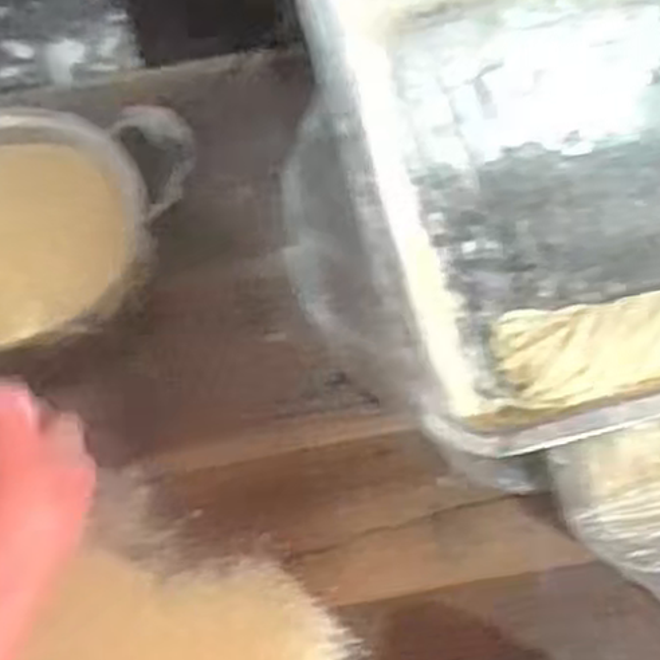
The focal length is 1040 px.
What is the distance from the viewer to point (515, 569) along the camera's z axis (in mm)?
558

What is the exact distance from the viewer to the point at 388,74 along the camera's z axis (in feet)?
2.056

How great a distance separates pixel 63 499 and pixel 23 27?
382 millimetres

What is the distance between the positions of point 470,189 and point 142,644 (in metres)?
0.302

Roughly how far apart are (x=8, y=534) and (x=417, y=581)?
0.718ft

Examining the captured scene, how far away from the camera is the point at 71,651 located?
1.847 feet

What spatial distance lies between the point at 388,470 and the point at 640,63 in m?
0.284

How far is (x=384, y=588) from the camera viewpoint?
1.845 feet

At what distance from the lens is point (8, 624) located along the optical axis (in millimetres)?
424

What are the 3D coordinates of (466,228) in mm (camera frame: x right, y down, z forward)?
(75, -55, 565)

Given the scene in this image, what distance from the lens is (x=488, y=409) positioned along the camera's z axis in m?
0.517

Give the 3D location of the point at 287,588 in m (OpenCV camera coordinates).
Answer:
(-0.022, 0.141, 0.572)

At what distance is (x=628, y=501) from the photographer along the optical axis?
1.619ft

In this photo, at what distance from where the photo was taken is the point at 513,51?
63.1 centimetres

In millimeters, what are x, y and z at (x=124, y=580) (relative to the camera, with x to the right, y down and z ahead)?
(-108, 136, 581)

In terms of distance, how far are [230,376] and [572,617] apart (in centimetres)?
24.5

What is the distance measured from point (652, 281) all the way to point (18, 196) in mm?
372

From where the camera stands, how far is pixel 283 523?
0.591 meters
